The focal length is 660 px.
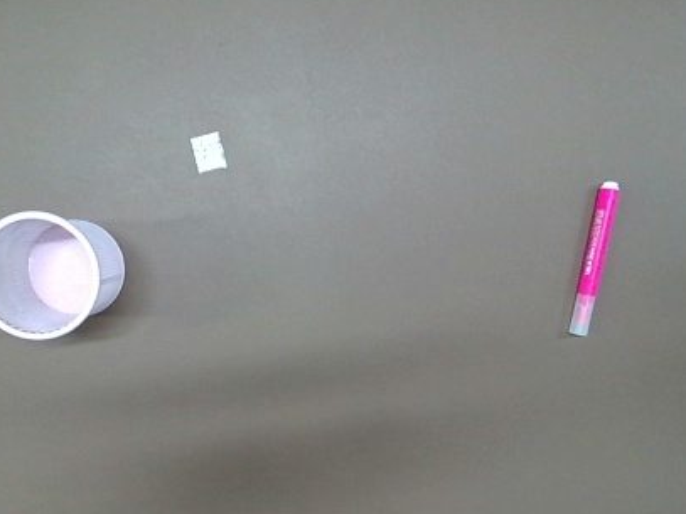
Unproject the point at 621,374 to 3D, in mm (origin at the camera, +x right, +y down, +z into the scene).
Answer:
(243, 105, 588)

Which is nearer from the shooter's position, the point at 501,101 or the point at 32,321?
the point at 32,321

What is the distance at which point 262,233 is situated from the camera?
0.548 m

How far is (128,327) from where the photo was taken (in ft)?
1.764

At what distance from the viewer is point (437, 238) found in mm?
565

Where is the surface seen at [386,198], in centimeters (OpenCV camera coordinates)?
(3.5, -4.8, 55.9)

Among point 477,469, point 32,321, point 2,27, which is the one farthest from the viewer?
point 477,469

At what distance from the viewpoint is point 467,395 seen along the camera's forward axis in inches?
22.56

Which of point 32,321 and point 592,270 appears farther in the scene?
point 592,270

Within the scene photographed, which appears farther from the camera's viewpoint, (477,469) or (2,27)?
(477,469)

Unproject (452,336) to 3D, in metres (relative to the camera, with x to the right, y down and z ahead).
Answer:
(0.093, 0.069, 0.569)

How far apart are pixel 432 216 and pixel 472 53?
0.136 meters

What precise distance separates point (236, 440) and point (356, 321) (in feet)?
0.482

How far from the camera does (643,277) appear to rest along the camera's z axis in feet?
1.924

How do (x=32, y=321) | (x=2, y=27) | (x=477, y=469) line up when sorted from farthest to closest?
(x=477, y=469)
(x=2, y=27)
(x=32, y=321)

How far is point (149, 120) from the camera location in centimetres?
53.4

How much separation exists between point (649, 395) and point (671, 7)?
1.068 feet

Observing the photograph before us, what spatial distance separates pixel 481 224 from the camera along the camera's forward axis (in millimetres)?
568

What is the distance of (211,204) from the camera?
0.542m

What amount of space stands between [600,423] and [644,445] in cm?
4.6

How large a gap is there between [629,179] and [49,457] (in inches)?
21.70

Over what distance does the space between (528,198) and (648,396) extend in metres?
0.208

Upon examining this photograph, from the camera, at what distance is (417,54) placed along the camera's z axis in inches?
21.92
